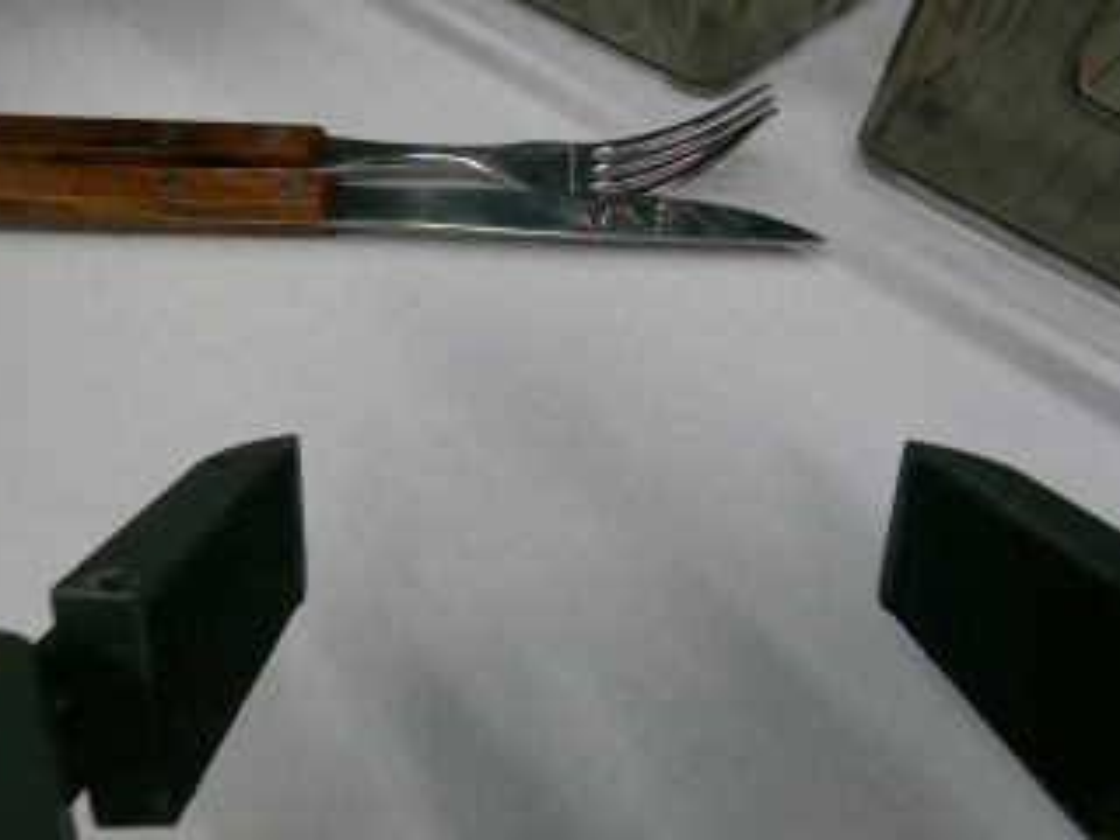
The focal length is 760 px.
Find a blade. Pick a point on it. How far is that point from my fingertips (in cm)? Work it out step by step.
Where the fingertips would meet: at (577, 478), depth ≈ 11.2 cm
Blade: at (628, 218), depth ≈ 16.7 cm
Forward = object depth - fingertip depth = 16.7 - 11.2 = 5.5 cm
Right of the fingertips ≈ 1.6 cm
Down from the fingertips ≈ -5.3 cm
Distance = sqrt(forward^2 + right^2 + down^2) = sqrt(5.5^2 + 1.6^2 + (-5.3)^2) = 7.8 cm
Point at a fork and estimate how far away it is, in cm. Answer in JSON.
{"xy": [649, 162], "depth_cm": 17.8}
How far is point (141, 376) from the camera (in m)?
0.150
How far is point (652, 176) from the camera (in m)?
0.175
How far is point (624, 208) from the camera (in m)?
0.168
